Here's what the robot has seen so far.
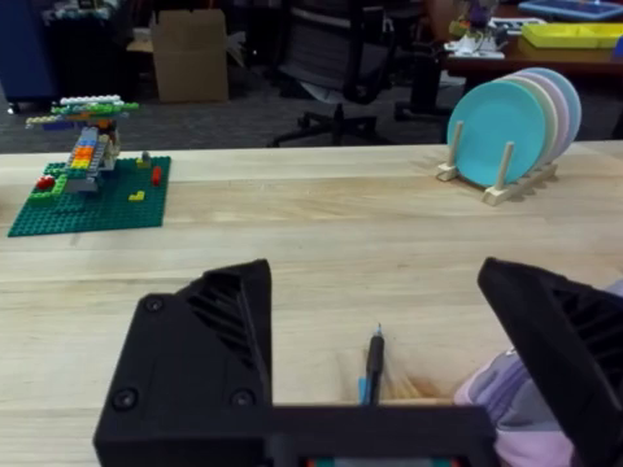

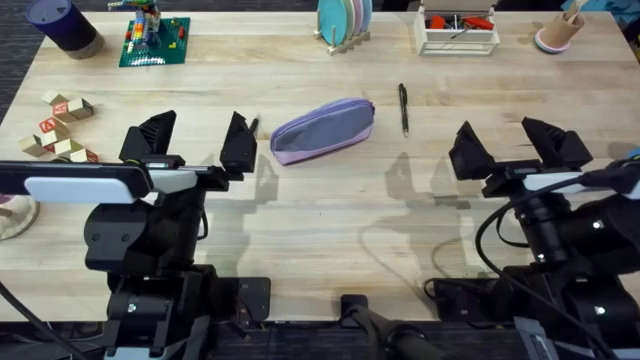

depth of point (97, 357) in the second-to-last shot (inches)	14.1
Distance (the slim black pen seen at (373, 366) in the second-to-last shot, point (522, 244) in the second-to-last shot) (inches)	9.3
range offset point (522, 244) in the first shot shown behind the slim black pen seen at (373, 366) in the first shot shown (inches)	5.7
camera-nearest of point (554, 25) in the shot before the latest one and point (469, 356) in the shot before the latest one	point (469, 356) in the shot before the latest one
